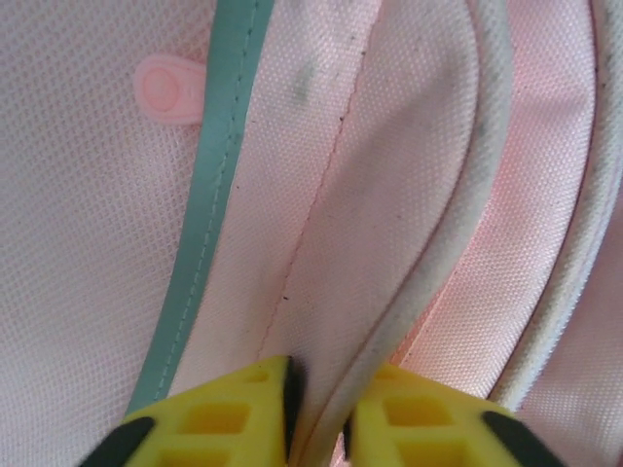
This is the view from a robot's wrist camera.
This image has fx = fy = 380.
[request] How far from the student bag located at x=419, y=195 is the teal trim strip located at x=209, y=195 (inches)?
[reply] 2.0 in.
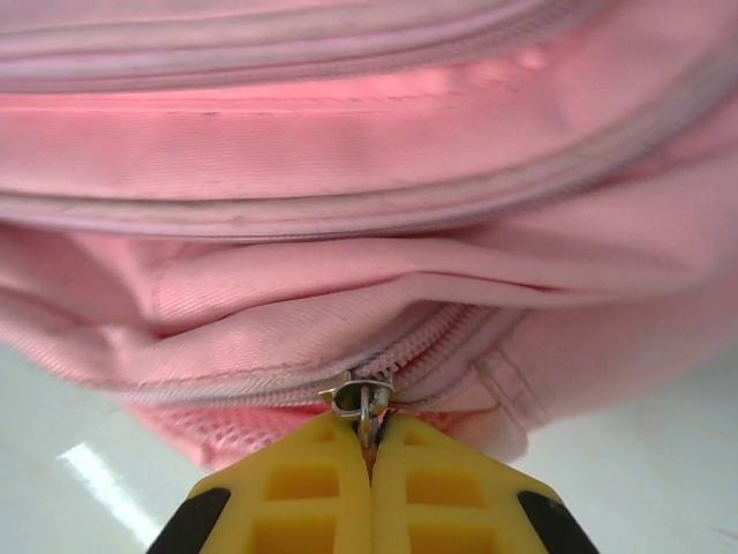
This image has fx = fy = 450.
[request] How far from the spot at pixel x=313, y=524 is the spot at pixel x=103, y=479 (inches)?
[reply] 8.1 in.
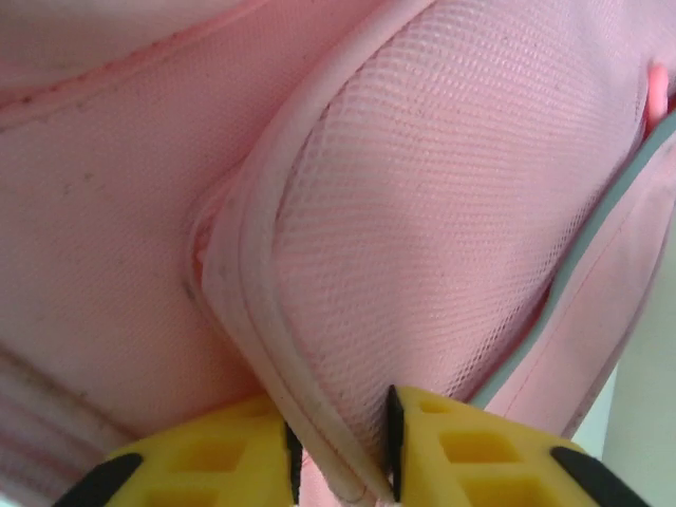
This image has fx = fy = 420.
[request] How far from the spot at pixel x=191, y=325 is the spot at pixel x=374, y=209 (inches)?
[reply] 1.7 in.
